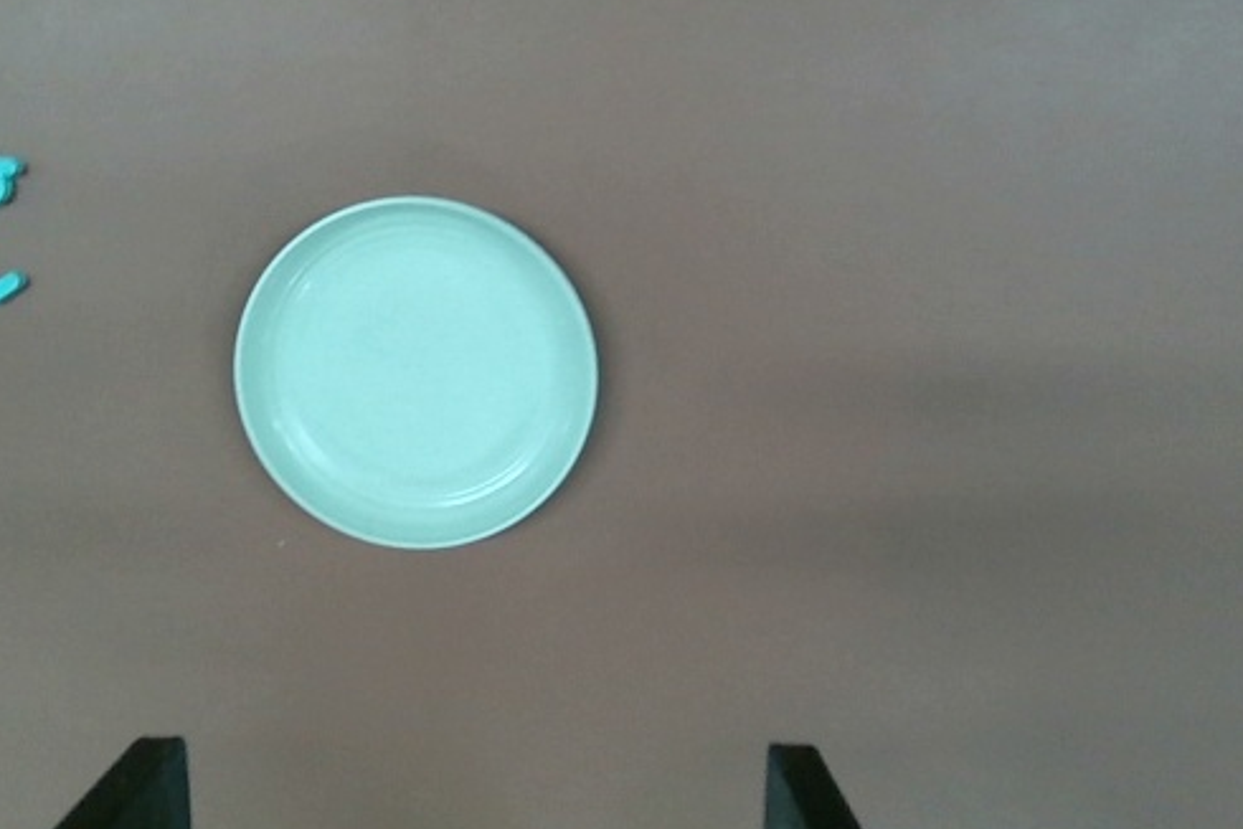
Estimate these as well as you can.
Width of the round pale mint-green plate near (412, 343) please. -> 198 mm
